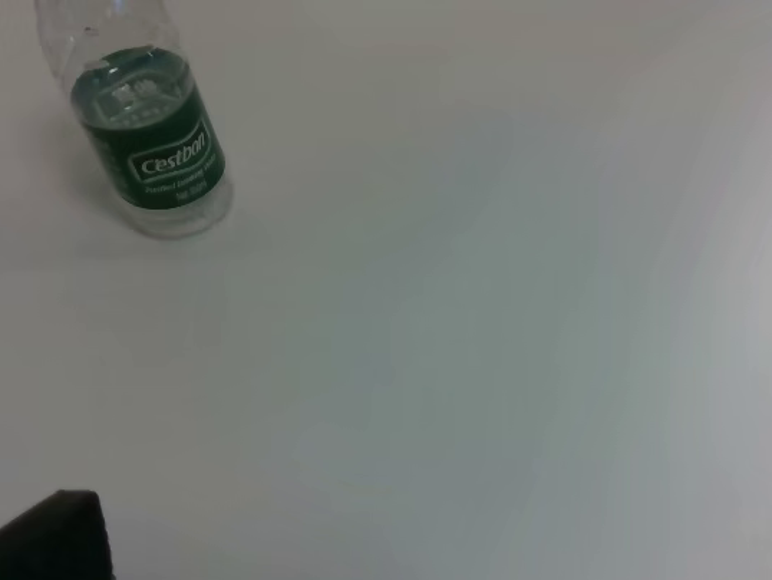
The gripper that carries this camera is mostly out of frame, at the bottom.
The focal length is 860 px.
(1) right shift needed to reach the drink @ (147, 137)? (Y/N)
Solution: N
(2) In its own camera frame, must the tool tip rise or drop to point straight at the drink @ (147, 137)? Tell me briefly.
Solution: Up, in the image.
(3) How far must I push the gripper forward so the fingertips line up with the drink @ (147, 137)? Tell me briefly.
Solution: 28.5 cm.
